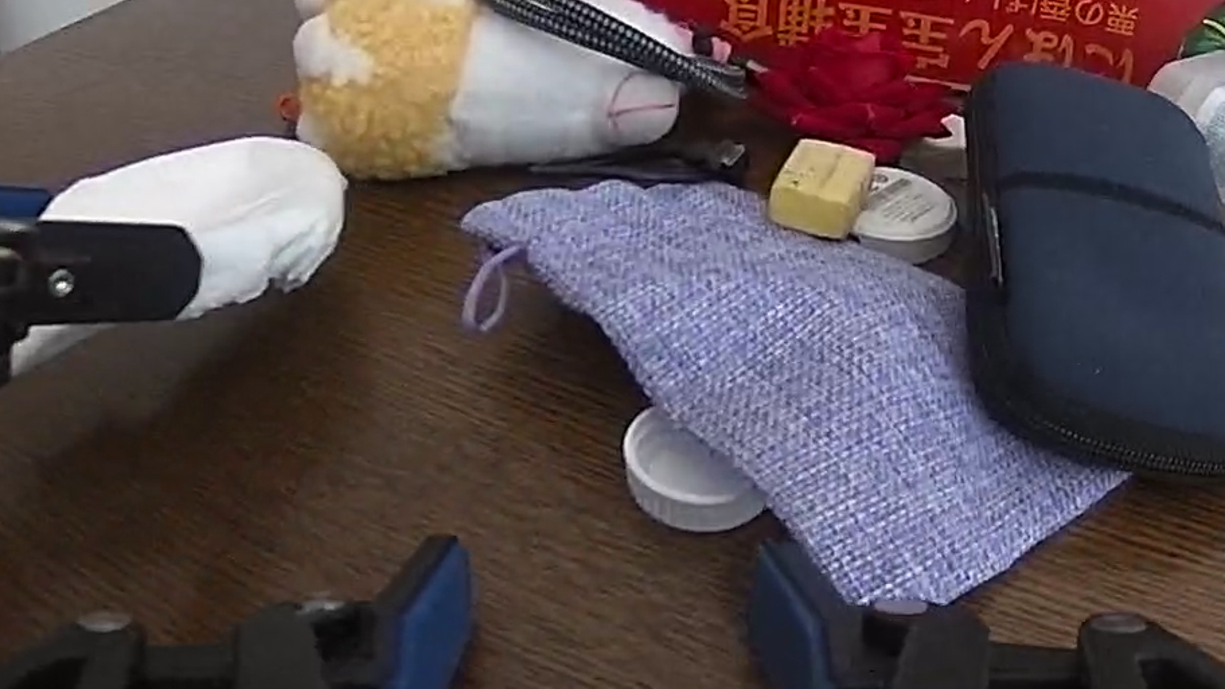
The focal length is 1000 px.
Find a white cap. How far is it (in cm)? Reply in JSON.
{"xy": [687, 454], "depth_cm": 18.9}
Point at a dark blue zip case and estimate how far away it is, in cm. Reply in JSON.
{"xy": [1096, 268], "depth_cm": 20.0}
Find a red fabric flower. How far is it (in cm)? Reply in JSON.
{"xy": [855, 85], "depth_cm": 29.0}
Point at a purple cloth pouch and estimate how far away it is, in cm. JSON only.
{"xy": [785, 347], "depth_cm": 19.2}
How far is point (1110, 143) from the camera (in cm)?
23.7
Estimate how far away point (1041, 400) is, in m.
0.182
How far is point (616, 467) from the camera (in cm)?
19.9
